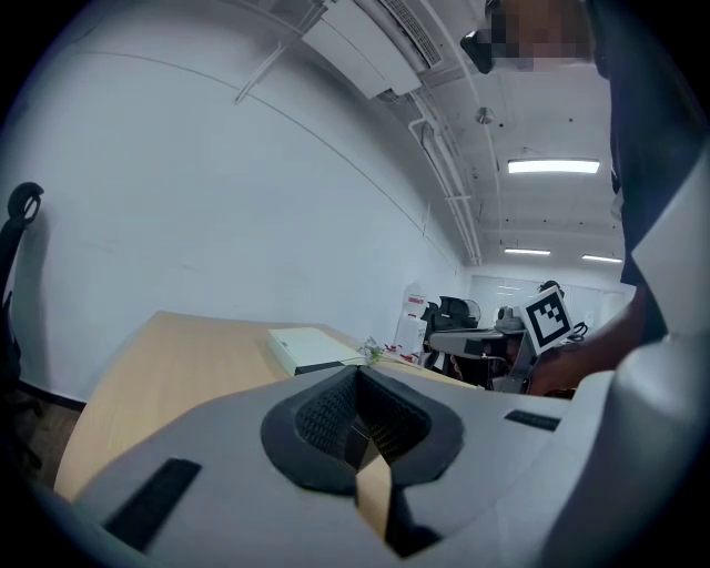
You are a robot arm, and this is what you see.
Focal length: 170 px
Q1. For this image, determine the depth of the box located at (311, 348).
A1. Around 0.53 m.

Q2. Going by depth from the camera, is the spot at pixel (464, 265) the nearer one relative to the spot at pixel (345, 291)? Return a boolean.
A2. False

Q3. Relative to the camera, is the spot at pixel (305, 151) nearer than the spot at pixel (429, 286)? Return a boolean.
A3. True

Q4. I'd like the distance from the camera to the spot at pixel (210, 296).
A4. Around 0.72 m.

